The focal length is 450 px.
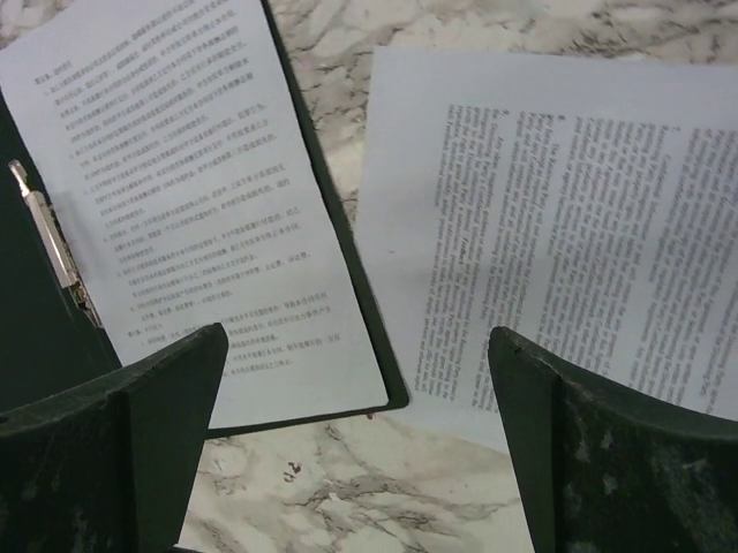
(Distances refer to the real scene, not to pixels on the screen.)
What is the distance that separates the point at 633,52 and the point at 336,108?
0.470ft

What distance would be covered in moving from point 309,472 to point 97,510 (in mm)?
251

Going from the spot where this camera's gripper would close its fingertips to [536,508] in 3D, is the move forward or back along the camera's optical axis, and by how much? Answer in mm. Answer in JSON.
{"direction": "back", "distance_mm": 41}

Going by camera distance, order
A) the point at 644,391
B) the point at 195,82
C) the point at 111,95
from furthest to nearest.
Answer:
1. the point at 111,95
2. the point at 195,82
3. the point at 644,391

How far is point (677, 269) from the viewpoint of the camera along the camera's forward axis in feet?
0.685

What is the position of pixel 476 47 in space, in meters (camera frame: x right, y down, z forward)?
(0.050, -0.112, 0.216)

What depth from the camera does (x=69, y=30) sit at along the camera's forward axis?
292 mm

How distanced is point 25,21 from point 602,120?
14.55 inches

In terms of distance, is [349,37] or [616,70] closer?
[616,70]

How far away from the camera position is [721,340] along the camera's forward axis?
8.25 inches

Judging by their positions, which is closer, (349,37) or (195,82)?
(349,37)

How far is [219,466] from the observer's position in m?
0.344

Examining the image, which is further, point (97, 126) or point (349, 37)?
point (97, 126)

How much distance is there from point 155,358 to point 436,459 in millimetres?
210

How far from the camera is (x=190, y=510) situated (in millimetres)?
369

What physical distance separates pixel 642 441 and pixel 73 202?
1.222ft

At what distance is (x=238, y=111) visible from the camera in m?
0.264

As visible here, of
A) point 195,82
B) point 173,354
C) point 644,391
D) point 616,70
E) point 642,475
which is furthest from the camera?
point 195,82

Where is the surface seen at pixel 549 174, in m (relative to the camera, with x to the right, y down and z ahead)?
(0.086, -0.051, 0.218)

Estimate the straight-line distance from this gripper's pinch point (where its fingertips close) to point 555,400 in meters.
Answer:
0.070

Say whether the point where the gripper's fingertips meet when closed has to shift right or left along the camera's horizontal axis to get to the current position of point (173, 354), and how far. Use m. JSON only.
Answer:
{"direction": "left", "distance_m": 0.046}

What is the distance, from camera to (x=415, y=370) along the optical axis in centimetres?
26.7

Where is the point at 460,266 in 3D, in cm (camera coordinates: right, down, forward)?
(4.7, -0.7, 24.3)

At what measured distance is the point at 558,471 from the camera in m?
0.094

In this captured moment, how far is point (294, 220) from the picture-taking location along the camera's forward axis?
0.269 meters

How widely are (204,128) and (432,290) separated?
0.169 meters

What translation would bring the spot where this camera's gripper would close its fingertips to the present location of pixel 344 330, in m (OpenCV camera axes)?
(-0.011, 0.011, 0.124)
